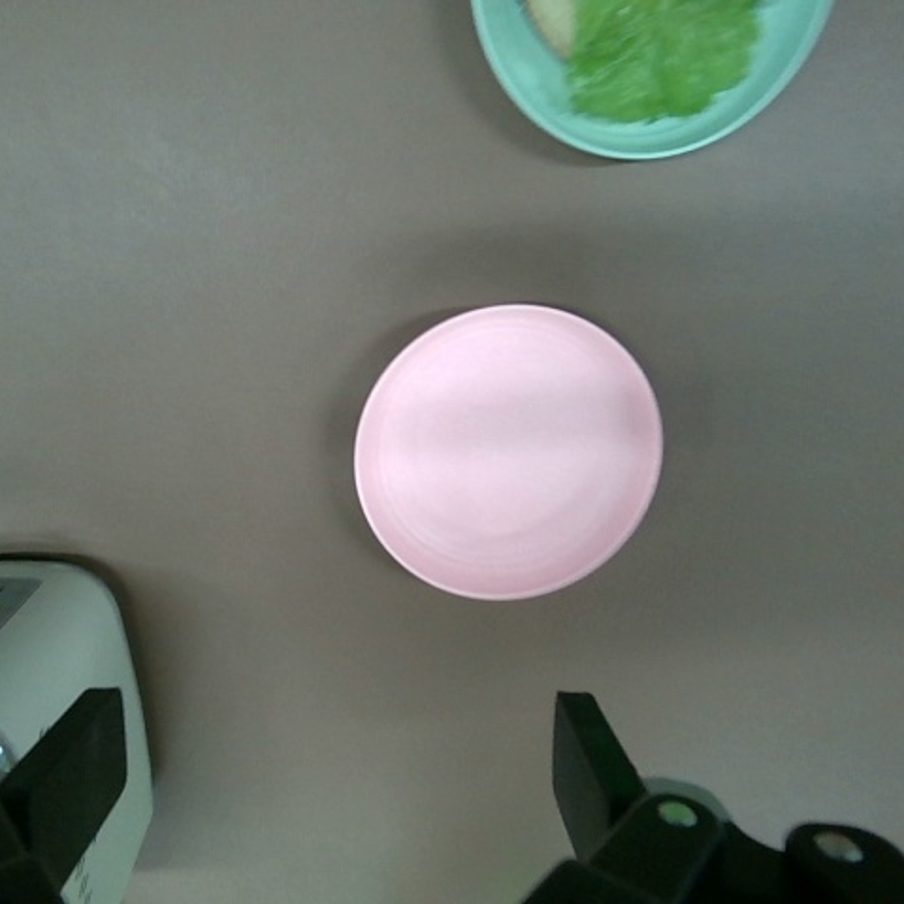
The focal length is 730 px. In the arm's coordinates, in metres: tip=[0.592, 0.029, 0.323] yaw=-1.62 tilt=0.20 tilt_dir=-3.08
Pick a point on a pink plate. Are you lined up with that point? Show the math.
Pink plate: at (511, 447)
Spot straight below the gripper: (356, 412)
Offset right in the image ≈ 0.103 m
Offset up in the image ≈ -0.026 m
Image right, in the arm's axes = (cos(yaw), sin(yaw)) = (cos(-1.62), sin(-1.62)) = (-0.049, -0.999)
Image up, in the arm's axes = (-sin(yaw), cos(yaw)) = (0.999, -0.049)
Move = offset right × image right + offset up × image up = 0.103 × (-0.049, -0.999) + (-0.026) × (0.999, -0.049) = (-0.031, -0.102) m
Goal = tip + move = (0.592, 0.029) + (-0.031, -0.102) = (0.561, -0.073) m
Distance to move = √((-0.031)² + (-0.102)²) = 0.107 m
Lined up (within 0.02 m)? 0.107 ≥ 0.02, so no
